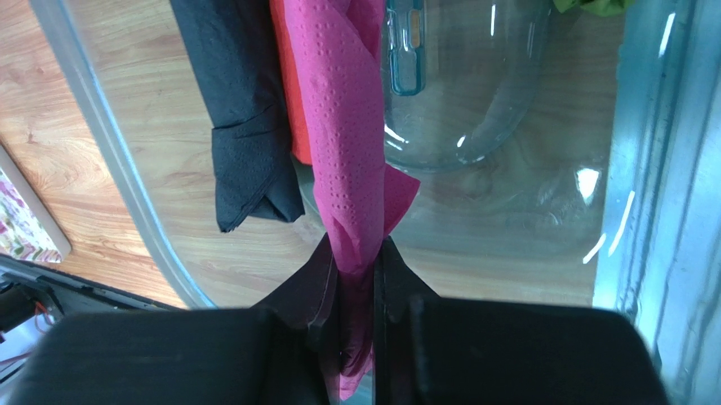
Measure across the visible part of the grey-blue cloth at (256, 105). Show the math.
Physical size ~ 3.5 cm
Endpoints: (209, 115), (284, 100)
Size in pixels = sqrt((284 - 209)**2 + (115 - 100)**2) = 76 px
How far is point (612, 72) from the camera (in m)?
0.130
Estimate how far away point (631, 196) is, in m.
0.145
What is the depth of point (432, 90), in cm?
16.2
